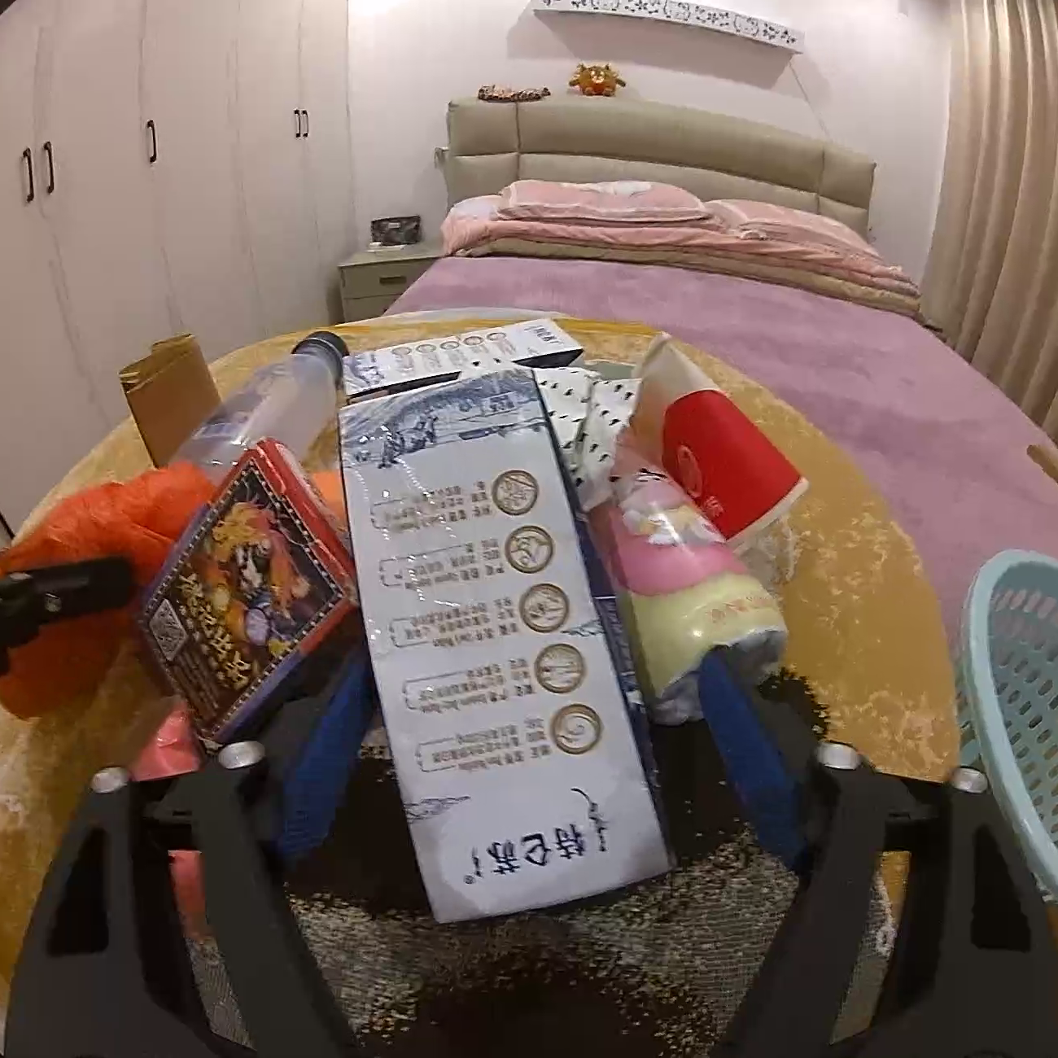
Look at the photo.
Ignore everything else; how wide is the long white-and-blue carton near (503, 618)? 5.6 cm
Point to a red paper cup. (731, 464)
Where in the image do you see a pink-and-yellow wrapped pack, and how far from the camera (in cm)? (690, 594), 12.8 cm
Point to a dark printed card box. (251, 586)
